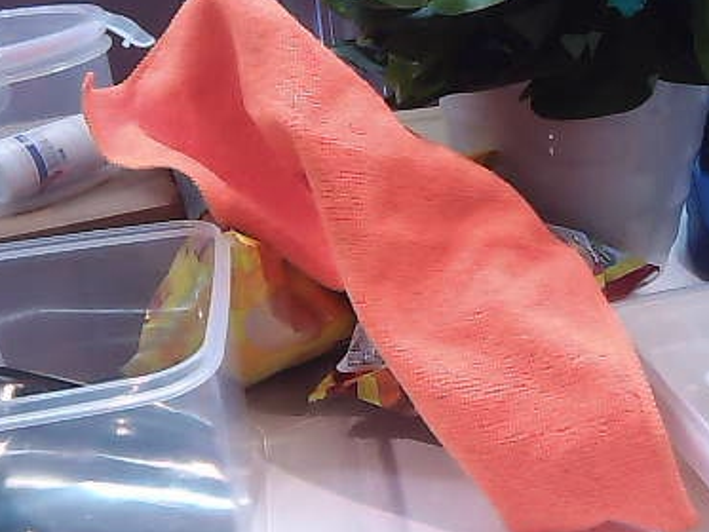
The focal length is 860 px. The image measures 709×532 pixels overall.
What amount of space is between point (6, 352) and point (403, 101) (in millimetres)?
231

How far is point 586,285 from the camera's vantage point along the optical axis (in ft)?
1.101

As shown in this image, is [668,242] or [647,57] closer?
[647,57]

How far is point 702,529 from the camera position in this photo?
318mm

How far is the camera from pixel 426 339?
328 millimetres

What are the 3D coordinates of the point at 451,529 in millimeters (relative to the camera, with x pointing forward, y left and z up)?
(336, -38, -104)

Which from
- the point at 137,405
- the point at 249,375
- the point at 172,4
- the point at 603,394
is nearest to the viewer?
the point at 137,405

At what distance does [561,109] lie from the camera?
0.387 metres

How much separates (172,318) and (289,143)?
0.392ft

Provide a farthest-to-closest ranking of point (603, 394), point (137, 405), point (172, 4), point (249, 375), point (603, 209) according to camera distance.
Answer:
1. point (172, 4)
2. point (603, 209)
3. point (249, 375)
4. point (603, 394)
5. point (137, 405)

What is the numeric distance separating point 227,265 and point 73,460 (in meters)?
0.097

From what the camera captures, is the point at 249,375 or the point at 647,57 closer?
the point at 647,57

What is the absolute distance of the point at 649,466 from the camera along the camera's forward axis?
297 millimetres

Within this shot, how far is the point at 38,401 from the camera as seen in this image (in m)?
0.269

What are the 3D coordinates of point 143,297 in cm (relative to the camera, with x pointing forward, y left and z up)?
(42.6, 10.3, -1.5)

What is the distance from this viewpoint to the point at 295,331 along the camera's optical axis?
15.68 inches

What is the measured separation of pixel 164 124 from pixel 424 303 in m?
0.162

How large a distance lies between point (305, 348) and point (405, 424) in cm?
6.0

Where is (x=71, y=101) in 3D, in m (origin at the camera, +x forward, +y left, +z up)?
(0.467, 0.148, 0.086)

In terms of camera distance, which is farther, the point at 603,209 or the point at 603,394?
the point at 603,209

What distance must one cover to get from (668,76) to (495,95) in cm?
8.8

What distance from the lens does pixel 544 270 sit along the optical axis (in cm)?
34.2

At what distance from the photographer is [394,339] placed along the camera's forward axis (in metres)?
0.330
